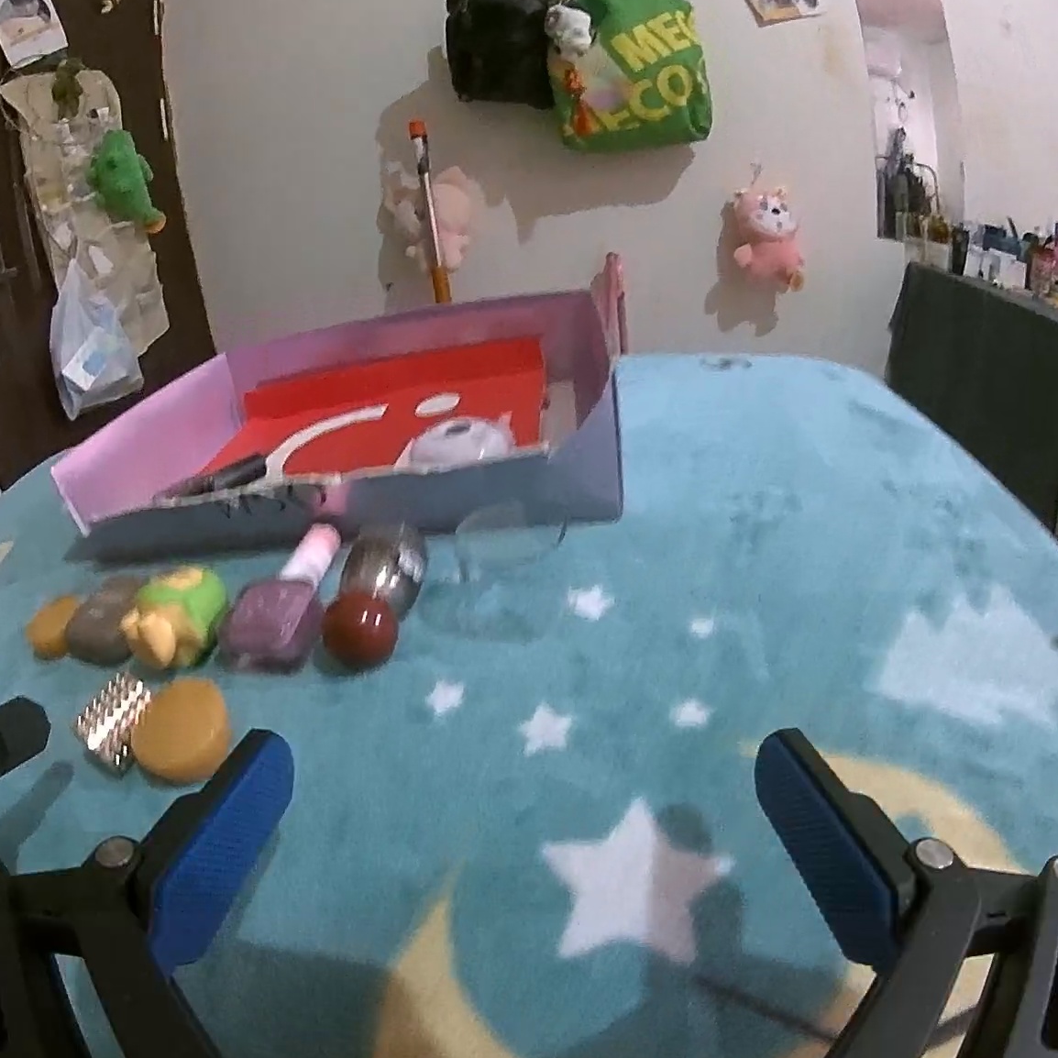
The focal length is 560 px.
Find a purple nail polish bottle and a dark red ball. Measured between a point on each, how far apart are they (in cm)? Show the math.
Purple nail polish bottle: at (273, 625), depth ≈ 18.4 cm
Dark red ball: at (360, 625), depth ≈ 17.7 cm
Difference across the image ≈ 3.5 cm
Depth difference = 18.4 - 17.7 = 0.7 cm
Total distance = sqrt(difference across the image^2 + depth difference^2) = sqrt(3.5^2 + 0.7^2) = 3.6 cm
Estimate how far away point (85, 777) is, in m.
0.150
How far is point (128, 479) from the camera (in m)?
0.303
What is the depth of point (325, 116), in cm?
92.8
